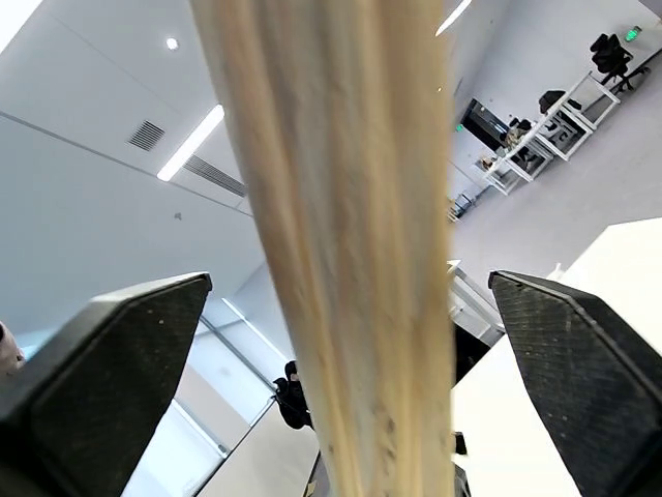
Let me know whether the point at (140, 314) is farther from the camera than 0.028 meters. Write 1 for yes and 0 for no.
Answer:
1
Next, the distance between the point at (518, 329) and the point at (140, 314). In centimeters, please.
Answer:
Straight line: 9.3 centimeters.
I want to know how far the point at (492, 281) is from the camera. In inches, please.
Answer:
4.0 inches or so.
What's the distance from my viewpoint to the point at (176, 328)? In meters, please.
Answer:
Estimated at 0.079 meters.
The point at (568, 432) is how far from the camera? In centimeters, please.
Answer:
Depth: 6.6 centimeters.
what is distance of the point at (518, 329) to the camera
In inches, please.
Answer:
3.4 inches, roughly.
